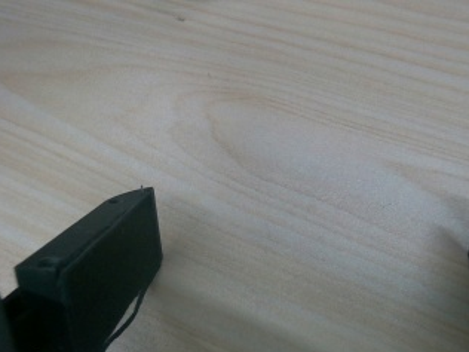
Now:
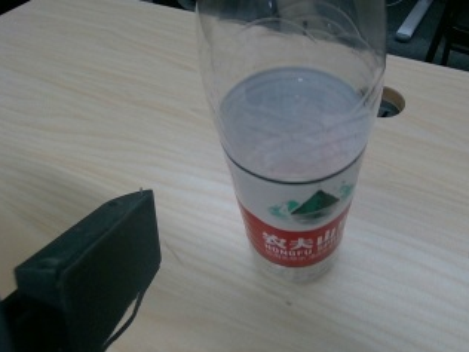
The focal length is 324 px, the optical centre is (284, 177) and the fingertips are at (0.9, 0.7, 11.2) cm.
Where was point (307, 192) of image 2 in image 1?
out of view
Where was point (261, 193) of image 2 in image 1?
out of view
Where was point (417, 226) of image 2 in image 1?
out of view
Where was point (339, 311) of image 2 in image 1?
[251, 22]
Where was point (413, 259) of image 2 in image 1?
out of view
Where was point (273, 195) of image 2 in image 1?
out of view
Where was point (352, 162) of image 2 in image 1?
out of view
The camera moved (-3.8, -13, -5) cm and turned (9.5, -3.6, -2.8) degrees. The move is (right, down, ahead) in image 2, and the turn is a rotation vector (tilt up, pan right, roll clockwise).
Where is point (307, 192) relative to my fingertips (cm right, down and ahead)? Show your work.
Same point in image 1: out of view, so can't triangulate
Estimated depth ≈ 12.1 cm
Right of the camera = (x - centre x) · depth / focal length = (307 - 284) · 12.1 / 324 = 0.9 cm
Down from the camera = (y - centre y) · depth / focal length = (192 - 177) · 12.1 / 324 = 0.6 cm
Offset = (right, down, depth) - fingertips = (0.9, 0.6, 12.1) - (0.9, 0.7, 11.2) = (0.0, -0.1, 0.9) cm
Between the fingers? maybe
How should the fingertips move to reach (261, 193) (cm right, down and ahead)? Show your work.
Same point in image 1: out of view, so can't triangulate
Estimated depth ≈ 12.6 cm
Right of the camera = (x - centre x) · depth / focal length = (261 - 284) · 12.6 / 324 = -0.9 cm
Down from the camera = (y - centre y) · depth / focal length = (193 - 177) · 12.6 / 324 = 0.6 cm
Offset = (right, down, depth) - fingertips = (-0.9, 0.6, 12.6) - (0.9, 0.7, 11.2) = (-1.8, -0.1, 1.4) cm
Between the fingers? maybe
